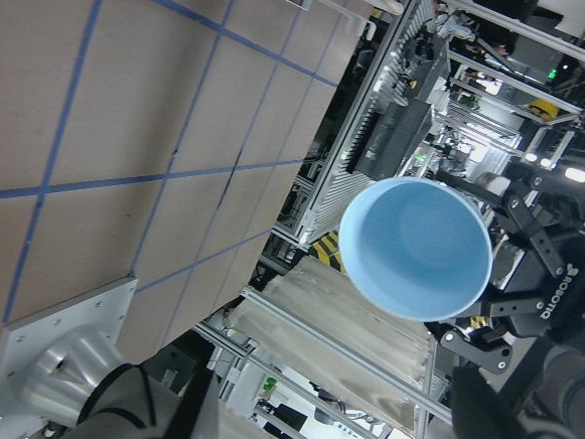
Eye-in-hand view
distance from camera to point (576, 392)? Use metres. 0.40
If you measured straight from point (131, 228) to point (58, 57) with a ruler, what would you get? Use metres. 0.33
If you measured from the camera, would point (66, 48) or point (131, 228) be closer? point (66, 48)
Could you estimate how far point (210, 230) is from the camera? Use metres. 1.04
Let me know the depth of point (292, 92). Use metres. 1.05
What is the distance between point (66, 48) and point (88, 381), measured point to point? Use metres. 0.46
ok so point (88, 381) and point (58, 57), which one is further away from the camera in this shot point (88, 381)
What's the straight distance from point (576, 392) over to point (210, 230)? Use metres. 0.78
